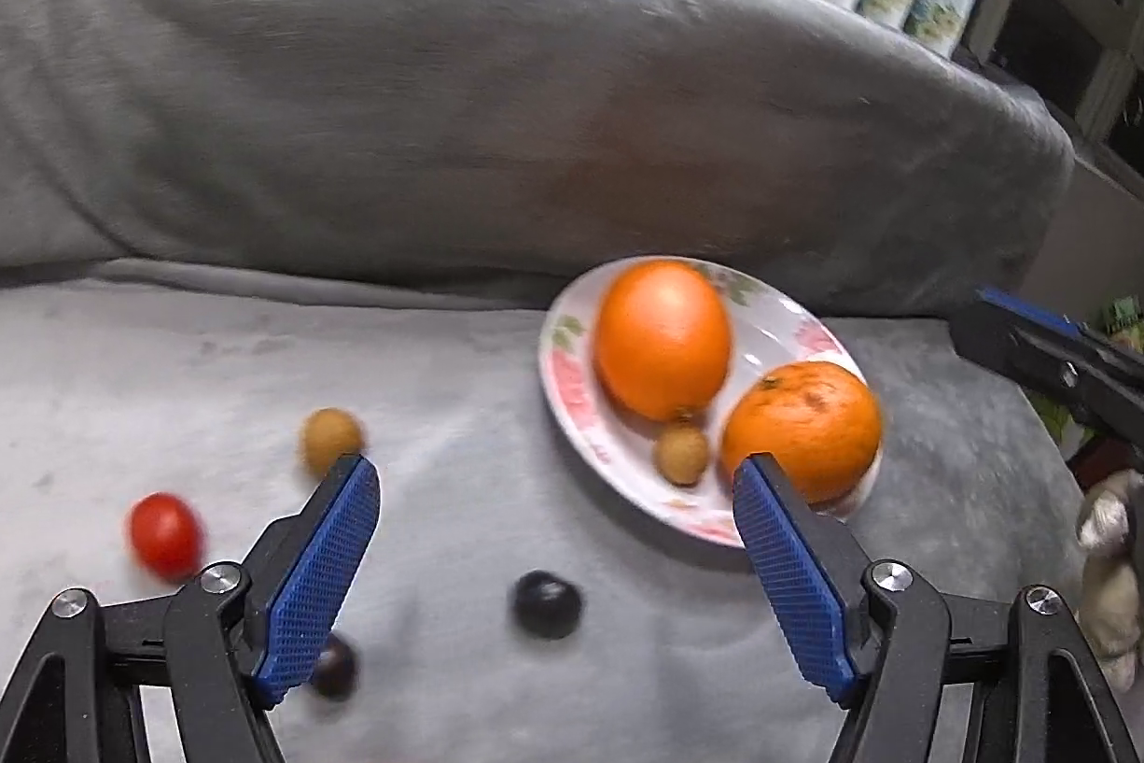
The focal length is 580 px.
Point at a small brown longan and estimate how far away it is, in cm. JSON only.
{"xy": [680, 452], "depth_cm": 24.1}
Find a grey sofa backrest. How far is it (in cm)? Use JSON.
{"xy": [426, 81], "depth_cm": 22.4}
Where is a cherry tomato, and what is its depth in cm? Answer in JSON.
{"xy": [165, 534], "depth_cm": 16.1}
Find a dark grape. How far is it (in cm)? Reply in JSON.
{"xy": [545, 604], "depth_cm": 18.2}
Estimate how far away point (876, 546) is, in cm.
24.1
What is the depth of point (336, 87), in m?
0.217
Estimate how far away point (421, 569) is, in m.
0.199
